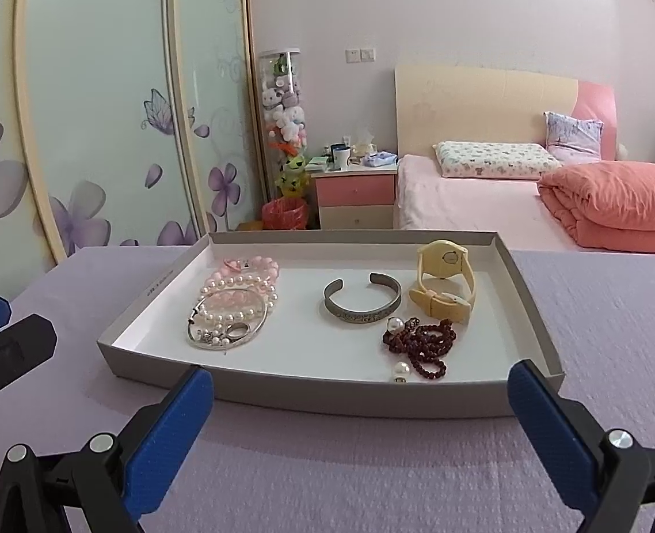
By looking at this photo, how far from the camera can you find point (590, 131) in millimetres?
1615

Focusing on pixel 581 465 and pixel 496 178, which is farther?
pixel 496 178

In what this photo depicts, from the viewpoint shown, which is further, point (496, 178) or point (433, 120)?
point (433, 120)

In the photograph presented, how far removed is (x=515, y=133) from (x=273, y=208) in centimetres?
155.0

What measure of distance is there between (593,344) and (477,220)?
1.049 meters

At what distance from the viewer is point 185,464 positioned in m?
0.179

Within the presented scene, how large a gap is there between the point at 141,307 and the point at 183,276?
0.072 metres

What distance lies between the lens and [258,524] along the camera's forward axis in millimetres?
145

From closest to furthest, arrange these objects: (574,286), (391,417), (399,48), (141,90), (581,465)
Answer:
(581,465), (391,417), (574,286), (141,90), (399,48)

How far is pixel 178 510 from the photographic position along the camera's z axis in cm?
15.0

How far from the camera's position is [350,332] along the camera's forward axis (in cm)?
27.7

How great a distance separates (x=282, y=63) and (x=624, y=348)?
6.917ft

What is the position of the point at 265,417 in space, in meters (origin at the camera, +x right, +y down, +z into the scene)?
(-0.041, 0.096, 0.211)

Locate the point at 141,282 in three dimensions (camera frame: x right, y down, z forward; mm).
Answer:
(-227, 20, 391)

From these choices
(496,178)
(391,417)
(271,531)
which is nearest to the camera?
(271,531)

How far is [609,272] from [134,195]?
4.469 ft

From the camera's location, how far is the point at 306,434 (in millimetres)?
196

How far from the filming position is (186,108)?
1.362m

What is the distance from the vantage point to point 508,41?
163.9 cm

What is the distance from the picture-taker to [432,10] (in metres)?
1.655

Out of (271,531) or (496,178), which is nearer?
(271,531)

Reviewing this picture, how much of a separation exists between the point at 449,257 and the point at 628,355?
0.185 metres

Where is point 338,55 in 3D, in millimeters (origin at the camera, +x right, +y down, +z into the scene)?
(39, -1288, 1897)
